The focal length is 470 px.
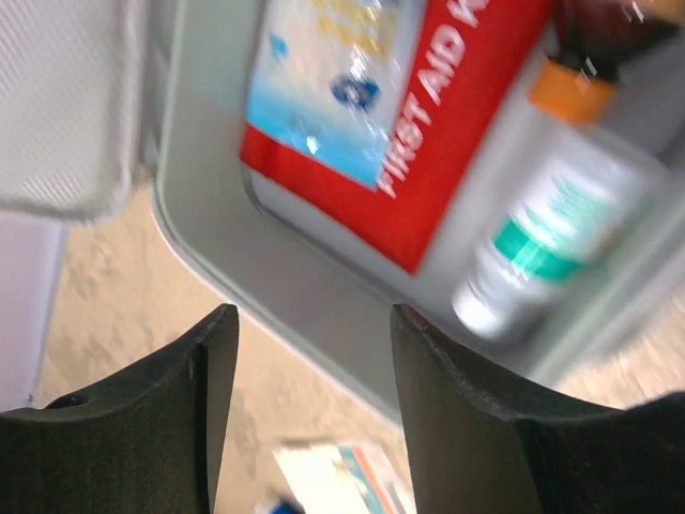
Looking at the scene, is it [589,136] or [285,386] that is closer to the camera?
[589,136]

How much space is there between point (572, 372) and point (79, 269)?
0.526m

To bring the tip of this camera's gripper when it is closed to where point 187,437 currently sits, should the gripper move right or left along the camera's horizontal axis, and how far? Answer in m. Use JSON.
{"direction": "left", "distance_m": 0.021}

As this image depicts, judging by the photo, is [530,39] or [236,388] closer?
[530,39]

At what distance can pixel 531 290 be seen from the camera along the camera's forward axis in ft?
0.655

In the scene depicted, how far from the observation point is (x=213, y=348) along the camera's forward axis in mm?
109

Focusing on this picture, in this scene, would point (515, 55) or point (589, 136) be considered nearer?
point (589, 136)

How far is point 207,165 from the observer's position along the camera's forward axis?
0.930ft

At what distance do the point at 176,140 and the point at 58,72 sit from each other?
0.065 m

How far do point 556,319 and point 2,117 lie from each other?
0.265 metres

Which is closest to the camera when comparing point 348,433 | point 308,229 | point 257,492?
point 308,229

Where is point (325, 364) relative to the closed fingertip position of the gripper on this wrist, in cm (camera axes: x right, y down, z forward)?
(0.1, 3.7, 8.5)

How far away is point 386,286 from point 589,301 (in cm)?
13.6

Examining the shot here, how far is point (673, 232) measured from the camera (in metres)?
0.137

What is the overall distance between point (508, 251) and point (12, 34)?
23.1cm

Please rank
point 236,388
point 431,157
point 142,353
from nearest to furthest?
1. point 431,157
2. point 236,388
3. point 142,353

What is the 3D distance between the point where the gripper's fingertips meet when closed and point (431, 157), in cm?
11.6

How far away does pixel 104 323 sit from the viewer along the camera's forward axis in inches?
21.14

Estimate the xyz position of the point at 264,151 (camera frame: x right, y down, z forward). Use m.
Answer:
(-0.048, -0.065, 0.286)

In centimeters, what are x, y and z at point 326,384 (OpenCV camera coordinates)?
(-1.3, 10.0, 36.3)

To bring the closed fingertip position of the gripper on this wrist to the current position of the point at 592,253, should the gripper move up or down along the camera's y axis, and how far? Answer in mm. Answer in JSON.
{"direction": "up", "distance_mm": 19}

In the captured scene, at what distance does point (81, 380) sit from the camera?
25.04 inches

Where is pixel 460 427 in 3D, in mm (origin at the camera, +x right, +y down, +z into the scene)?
(19, 28, 77)

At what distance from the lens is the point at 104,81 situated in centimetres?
21.2

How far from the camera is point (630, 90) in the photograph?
19.2 cm

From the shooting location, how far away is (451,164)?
22.7 centimetres

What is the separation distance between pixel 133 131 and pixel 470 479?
0.725 ft
